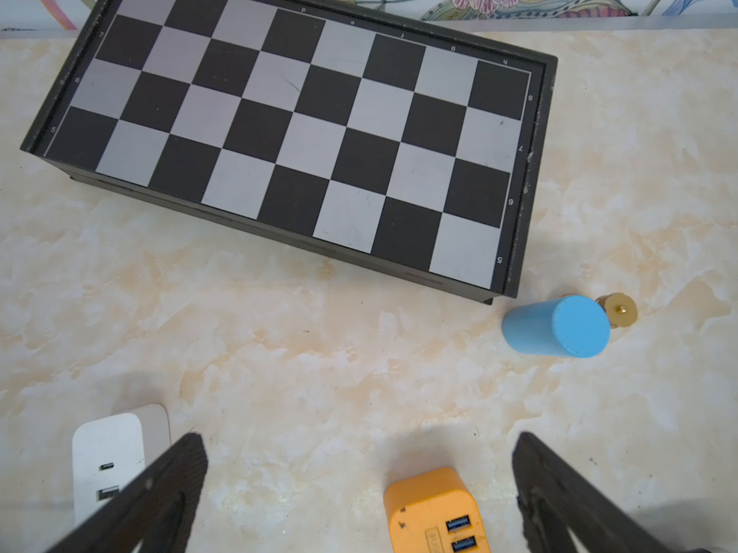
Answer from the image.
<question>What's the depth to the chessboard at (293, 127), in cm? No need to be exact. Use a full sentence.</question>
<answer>Measured from the camera, the chessboard at (293, 127) is 20 cm away.</answer>
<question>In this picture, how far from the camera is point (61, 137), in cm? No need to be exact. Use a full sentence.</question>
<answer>Seen from the camera, point (61, 137) lies at a depth of 20 cm.</answer>
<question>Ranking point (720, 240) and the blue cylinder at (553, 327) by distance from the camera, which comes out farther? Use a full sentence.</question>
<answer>Given point (720, 240) and the blue cylinder at (553, 327), the farther one from the lens is point (720, 240).</answer>
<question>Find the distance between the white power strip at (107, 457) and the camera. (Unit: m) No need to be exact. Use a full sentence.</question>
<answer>The z-distance from the camera to the white power strip at (107, 457) is 0.17 m.</answer>
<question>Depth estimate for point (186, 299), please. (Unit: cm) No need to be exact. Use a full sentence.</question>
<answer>The distance between the lens and point (186, 299) is 22 cm.</answer>
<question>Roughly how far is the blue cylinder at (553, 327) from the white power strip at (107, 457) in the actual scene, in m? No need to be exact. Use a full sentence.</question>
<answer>A string stretched from the blue cylinder at (553, 327) to the white power strip at (107, 457) would measure 0.25 m.</answer>
